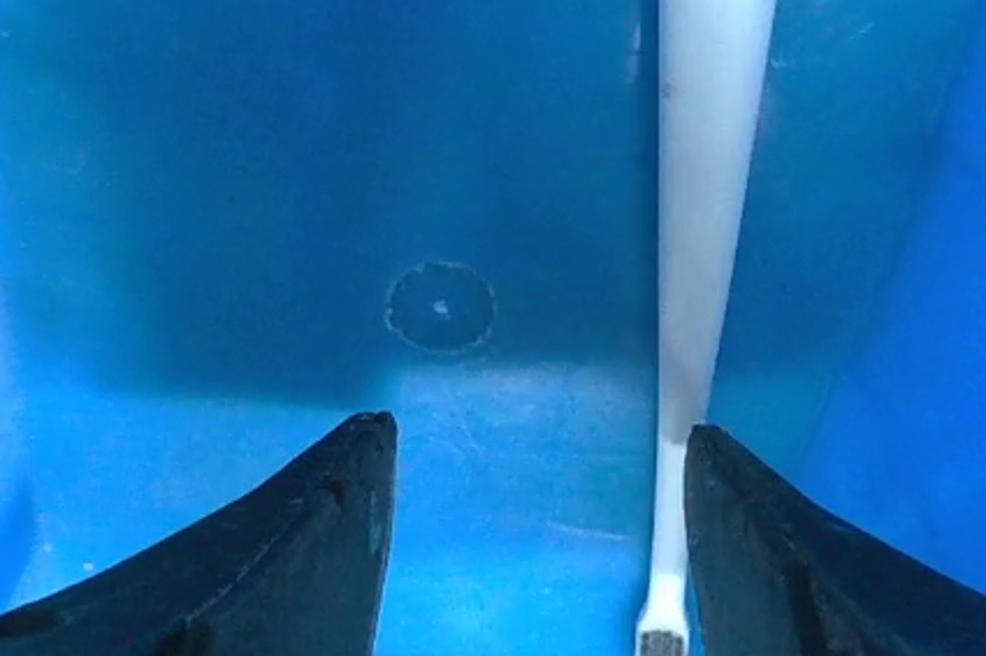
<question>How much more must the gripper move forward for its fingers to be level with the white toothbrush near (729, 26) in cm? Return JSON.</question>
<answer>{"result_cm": 2.2}</answer>
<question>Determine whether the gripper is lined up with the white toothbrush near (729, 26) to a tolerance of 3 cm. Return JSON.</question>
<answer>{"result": false}</answer>
